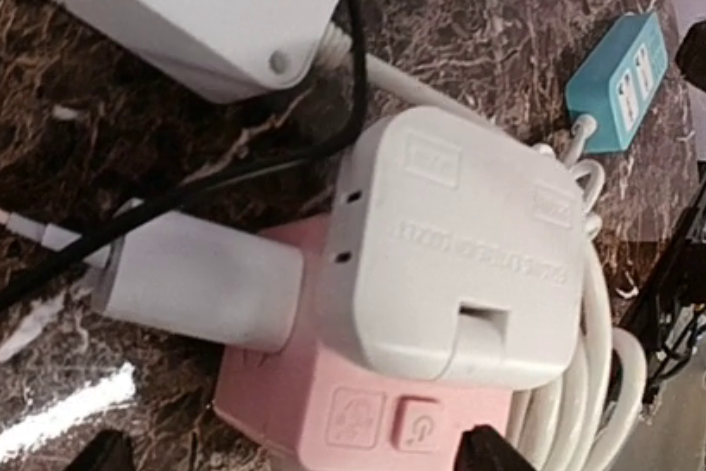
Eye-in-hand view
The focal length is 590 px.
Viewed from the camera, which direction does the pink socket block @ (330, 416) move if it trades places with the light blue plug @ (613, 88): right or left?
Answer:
Right.
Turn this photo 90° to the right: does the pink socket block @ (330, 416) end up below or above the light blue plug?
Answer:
Above.
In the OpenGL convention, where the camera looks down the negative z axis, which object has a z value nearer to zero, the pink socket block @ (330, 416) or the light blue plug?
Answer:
The pink socket block.
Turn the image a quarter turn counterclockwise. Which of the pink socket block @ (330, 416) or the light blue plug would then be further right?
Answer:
The pink socket block.
